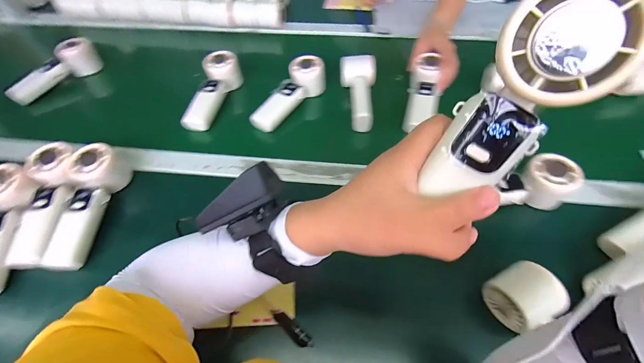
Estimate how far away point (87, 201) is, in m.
0.38
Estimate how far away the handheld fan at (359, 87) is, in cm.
52.7
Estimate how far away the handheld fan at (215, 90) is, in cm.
55.0
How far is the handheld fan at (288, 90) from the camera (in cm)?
53.0
